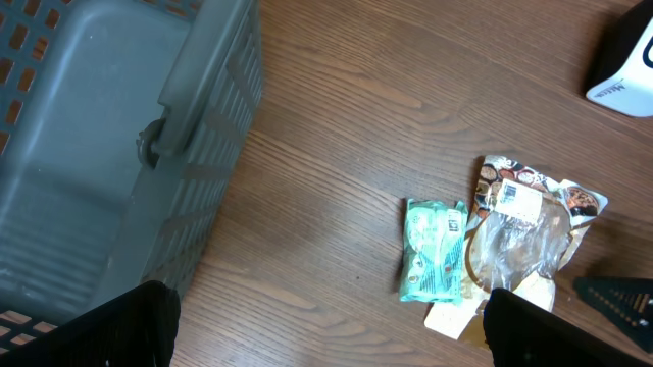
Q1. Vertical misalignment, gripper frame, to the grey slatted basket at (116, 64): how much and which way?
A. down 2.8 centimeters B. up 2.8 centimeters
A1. B. up 2.8 centimeters

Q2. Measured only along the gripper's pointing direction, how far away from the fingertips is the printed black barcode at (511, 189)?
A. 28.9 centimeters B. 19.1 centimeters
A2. A. 28.9 centimeters

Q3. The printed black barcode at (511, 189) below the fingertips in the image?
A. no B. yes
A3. A. no

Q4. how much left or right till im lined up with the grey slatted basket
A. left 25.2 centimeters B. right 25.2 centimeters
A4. A. left 25.2 centimeters

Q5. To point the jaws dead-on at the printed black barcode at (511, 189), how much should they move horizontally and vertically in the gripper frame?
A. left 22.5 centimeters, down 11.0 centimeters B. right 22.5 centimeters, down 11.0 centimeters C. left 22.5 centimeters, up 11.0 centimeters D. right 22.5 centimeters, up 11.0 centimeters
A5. B. right 22.5 centimeters, down 11.0 centimeters

